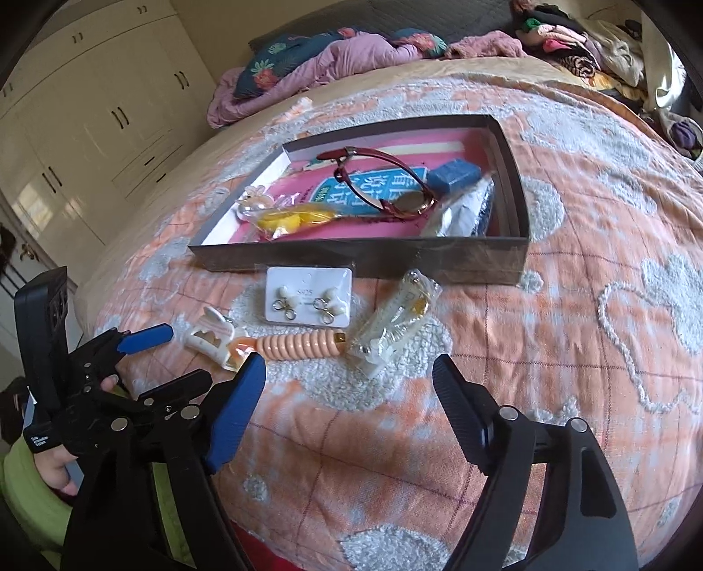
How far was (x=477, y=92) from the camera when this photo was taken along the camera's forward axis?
0.42m

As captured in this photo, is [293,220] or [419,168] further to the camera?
[419,168]

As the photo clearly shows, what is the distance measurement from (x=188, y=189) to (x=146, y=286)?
0.39 meters

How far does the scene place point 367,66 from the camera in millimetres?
1050

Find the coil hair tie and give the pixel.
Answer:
(298, 345)

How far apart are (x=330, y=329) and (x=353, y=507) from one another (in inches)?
4.55

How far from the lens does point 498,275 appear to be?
0.15 m

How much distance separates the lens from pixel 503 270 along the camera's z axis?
0.14m

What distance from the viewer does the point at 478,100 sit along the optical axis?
1.253 ft

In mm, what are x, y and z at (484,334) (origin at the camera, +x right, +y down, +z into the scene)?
(79, 26, 142)

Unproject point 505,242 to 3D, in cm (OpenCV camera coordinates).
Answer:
(8.4, -2.5, 12.7)

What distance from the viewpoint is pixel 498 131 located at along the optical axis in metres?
0.21

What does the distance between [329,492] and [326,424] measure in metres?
0.04

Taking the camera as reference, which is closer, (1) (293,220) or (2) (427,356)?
(2) (427,356)

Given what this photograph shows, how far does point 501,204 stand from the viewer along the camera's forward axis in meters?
0.19

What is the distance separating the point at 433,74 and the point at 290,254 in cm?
89.7

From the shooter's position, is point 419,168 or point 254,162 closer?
point 419,168

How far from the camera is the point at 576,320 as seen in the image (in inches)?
4.61

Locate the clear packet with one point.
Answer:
(395, 324)
